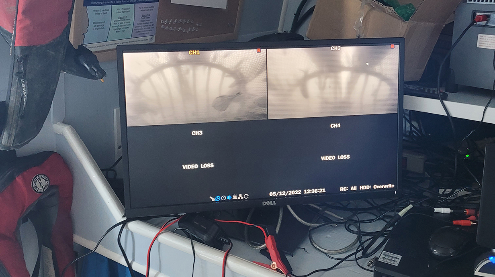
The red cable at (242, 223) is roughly 0.4 centimetres across.
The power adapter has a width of 4.7 centimetres.
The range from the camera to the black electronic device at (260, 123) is 112.3 centimetres.
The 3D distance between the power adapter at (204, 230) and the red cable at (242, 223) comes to 7.8 centimetres.
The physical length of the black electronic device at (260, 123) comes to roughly 52.1 centimetres.
